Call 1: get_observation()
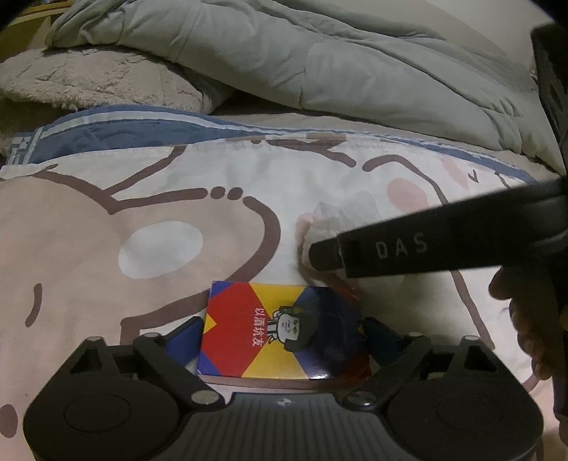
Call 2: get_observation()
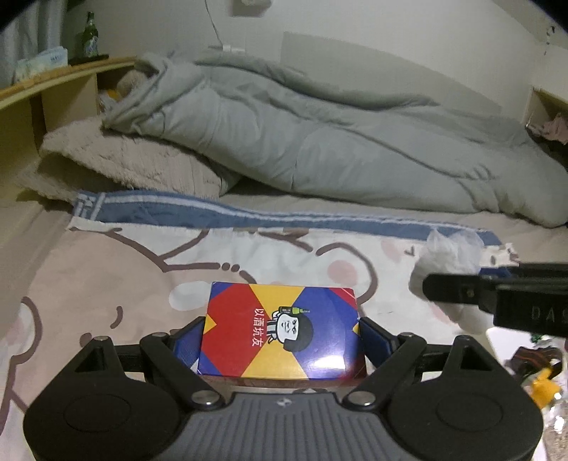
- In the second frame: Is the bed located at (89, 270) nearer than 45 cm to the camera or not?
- Yes.
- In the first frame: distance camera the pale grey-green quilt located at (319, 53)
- 33.8 cm.
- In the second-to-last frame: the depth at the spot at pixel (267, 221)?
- 19.7 cm.
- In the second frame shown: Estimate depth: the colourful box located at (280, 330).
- 13.7 cm.
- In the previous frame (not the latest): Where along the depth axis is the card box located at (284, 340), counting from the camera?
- 13.3 cm.
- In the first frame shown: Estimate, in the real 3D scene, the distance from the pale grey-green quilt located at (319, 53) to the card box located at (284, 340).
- 43.8 cm.
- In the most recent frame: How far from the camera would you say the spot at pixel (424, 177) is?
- 58.5 cm.
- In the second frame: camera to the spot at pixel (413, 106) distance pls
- 79.4 cm.
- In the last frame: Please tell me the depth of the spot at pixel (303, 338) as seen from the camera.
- 13.4 cm.
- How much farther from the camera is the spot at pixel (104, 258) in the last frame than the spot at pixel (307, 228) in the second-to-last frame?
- 13.8 cm.
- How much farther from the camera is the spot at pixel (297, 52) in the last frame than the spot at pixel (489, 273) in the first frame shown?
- 59.1 cm.
